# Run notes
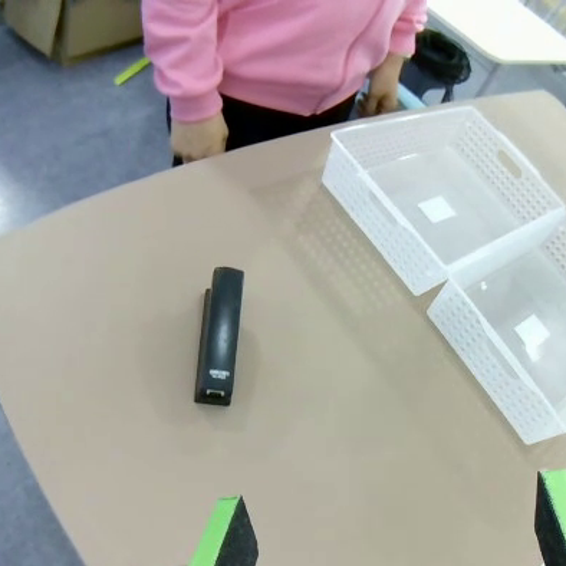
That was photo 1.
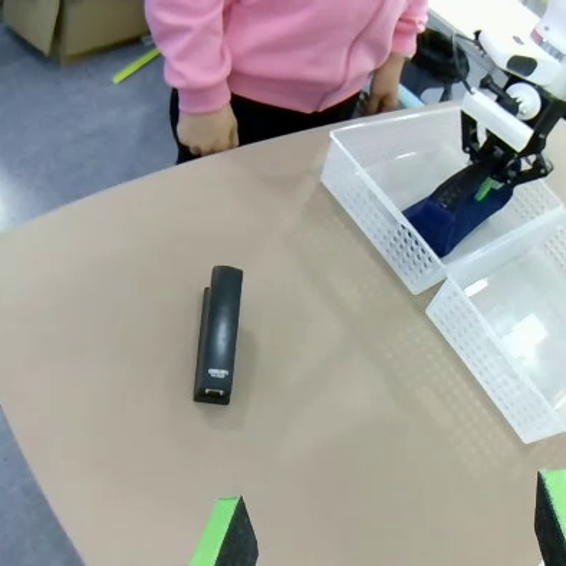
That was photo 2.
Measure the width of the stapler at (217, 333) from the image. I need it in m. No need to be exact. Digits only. 0.03
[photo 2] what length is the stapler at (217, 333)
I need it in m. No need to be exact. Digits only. 0.12
